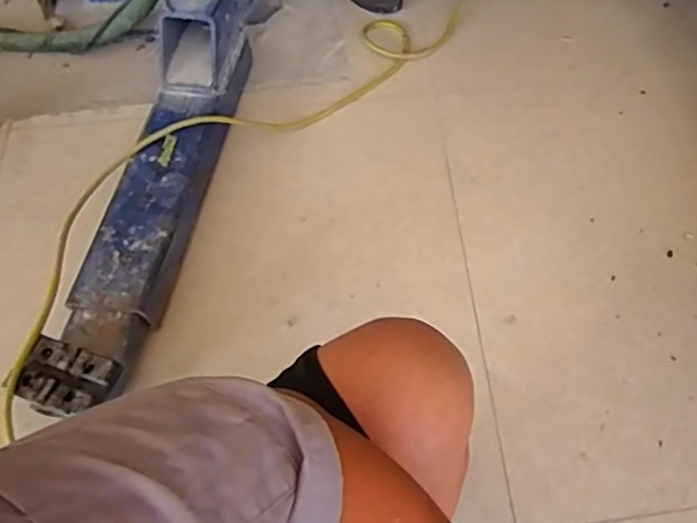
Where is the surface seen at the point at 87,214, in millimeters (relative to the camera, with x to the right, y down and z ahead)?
(-402, -75, 1020)

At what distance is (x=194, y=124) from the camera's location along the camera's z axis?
43.24 inches

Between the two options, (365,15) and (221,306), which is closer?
(221,306)

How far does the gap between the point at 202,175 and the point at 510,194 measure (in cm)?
53.7

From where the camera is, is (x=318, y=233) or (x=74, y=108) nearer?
(x=318, y=233)

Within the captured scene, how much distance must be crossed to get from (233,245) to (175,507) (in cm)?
81.8

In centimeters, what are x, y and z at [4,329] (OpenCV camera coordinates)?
(-52.8, 10.5, 103.7)

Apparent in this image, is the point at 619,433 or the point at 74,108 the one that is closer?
the point at 619,433

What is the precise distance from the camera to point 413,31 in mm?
1269

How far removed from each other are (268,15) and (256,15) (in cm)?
3.2

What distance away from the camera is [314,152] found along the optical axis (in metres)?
1.15

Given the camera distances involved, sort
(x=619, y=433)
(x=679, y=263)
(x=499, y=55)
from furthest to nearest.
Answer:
(x=499, y=55) → (x=679, y=263) → (x=619, y=433)

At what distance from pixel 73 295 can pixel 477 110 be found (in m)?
0.76

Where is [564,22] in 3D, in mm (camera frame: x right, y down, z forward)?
(463, -510, 1236)

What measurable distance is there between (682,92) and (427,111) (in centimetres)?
51.4

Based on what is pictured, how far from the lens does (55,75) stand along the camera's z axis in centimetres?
130.7

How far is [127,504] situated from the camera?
0.23 m

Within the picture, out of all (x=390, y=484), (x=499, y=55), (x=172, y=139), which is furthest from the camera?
(x=499, y=55)

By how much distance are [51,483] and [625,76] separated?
1235 millimetres

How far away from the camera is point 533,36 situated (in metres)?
1.22

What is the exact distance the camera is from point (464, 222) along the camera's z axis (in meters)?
1.04

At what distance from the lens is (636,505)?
2.643ft

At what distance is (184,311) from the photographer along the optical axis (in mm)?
998
